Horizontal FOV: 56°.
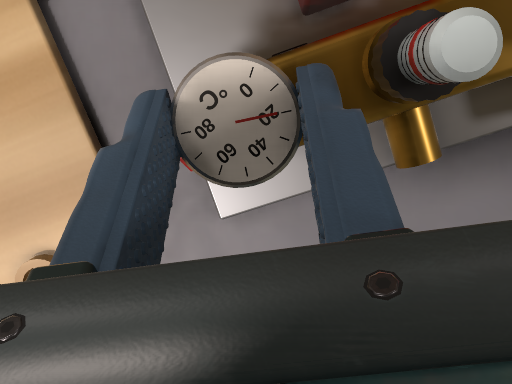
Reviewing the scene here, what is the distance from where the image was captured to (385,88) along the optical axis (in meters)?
0.15

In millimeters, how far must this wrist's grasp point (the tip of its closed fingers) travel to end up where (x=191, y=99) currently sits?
16

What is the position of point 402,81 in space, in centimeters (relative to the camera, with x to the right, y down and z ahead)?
(4.3, -3.2, 14.0)

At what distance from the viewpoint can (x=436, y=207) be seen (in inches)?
8.86

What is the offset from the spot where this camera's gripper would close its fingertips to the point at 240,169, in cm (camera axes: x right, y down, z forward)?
(0.1, 2.0, -0.7)

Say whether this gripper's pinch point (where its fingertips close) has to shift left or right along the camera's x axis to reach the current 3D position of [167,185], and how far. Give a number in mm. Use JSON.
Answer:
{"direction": "left", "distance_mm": 18}

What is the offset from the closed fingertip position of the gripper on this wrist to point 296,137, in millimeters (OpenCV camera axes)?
(18, 11, -9)

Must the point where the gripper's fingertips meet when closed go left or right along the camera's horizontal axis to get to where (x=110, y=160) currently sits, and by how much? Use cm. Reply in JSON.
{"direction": "left", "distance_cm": 3.0}

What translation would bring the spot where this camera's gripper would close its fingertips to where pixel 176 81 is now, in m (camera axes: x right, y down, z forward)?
(-0.030, -0.022, 0.064)

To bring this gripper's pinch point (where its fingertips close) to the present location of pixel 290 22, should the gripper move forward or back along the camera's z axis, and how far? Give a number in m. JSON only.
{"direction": "forward", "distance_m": 0.056}

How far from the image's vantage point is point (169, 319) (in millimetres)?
62

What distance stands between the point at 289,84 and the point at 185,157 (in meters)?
0.04

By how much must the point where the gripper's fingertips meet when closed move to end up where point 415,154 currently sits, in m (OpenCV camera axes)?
(0.067, 0.013, 0.031)

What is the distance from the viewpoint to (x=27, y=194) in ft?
0.75

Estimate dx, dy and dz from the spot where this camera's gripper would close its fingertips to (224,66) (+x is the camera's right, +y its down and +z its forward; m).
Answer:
(-0.003, -0.009, -0.012)

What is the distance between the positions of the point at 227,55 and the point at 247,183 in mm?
38

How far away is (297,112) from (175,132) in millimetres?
37

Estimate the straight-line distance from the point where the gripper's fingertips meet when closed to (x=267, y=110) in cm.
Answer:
1.5

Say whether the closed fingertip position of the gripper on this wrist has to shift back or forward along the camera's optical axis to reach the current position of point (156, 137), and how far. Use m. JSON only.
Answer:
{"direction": "back", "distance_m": 0.023}

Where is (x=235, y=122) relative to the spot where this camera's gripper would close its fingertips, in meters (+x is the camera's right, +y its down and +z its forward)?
(0.000, 0.007, -0.009)
